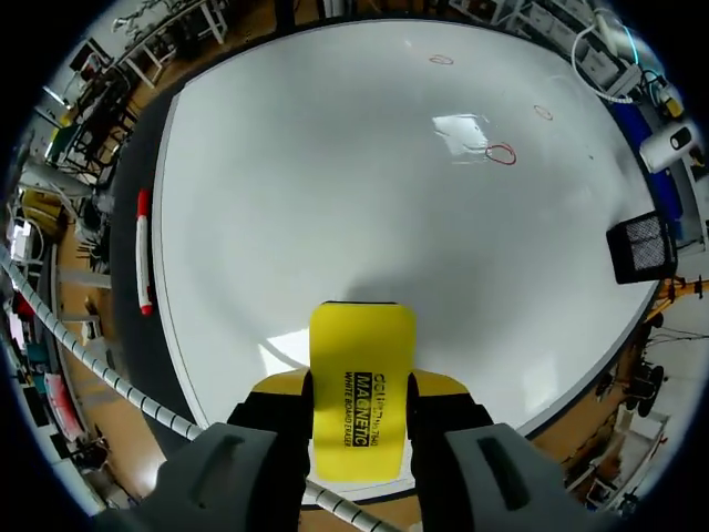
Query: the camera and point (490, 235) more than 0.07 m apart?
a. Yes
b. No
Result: a
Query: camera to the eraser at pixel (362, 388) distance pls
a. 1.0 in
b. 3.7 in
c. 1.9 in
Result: b
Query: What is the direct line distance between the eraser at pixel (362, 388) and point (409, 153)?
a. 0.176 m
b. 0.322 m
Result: a
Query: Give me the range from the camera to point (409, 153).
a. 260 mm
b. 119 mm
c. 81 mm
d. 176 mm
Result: d
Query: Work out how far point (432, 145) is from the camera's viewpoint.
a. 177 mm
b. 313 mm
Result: a
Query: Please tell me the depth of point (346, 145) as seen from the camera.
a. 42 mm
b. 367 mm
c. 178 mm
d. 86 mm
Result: c
